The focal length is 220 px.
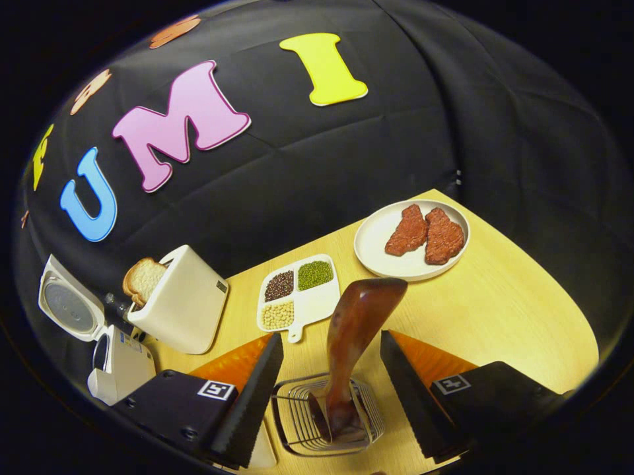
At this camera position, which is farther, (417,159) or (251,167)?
(417,159)

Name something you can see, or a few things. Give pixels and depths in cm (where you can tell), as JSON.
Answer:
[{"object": "plate", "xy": [379, 231], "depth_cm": 39.0}, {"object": "wire chopstick holder", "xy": [300, 422]}, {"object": "dark wooden spoon", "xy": [359, 309], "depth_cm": 8.3}, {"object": "cooker", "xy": [118, 363]}, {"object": "white toaster", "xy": [181, 307], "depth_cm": 30.6}]

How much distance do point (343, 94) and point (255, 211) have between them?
0.424 meters

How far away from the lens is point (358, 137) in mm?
490

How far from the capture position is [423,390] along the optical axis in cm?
5.9

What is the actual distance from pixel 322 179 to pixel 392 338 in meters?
0.484

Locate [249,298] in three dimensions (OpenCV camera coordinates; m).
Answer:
(-0.141, 0.141, 0.405)

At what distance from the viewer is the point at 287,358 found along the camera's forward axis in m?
0.253

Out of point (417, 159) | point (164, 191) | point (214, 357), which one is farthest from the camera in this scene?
point (417, 159)

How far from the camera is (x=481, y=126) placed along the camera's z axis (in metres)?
0.404

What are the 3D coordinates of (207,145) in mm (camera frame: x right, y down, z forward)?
(-275, -259, 428)

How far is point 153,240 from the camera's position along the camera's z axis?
50.9 cm

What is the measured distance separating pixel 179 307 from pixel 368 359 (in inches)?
12.73

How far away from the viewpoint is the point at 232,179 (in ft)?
1.598

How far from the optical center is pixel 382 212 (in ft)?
1.331

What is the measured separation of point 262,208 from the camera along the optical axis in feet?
1.784

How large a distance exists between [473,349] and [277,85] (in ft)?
2.176

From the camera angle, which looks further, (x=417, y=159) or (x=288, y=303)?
(x=417, y=159)
